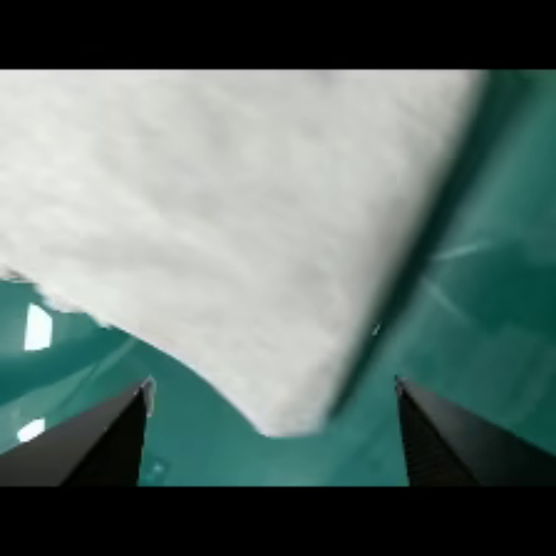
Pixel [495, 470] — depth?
4.3 inches
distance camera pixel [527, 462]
4.3 inches
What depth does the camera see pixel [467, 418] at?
5.2 inches
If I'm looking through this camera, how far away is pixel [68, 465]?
4.5 inches
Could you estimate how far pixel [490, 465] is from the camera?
4.3 inches
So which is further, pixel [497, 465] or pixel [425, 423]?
Pixel [425, 423]
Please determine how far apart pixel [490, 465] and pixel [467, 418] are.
0.9 inches
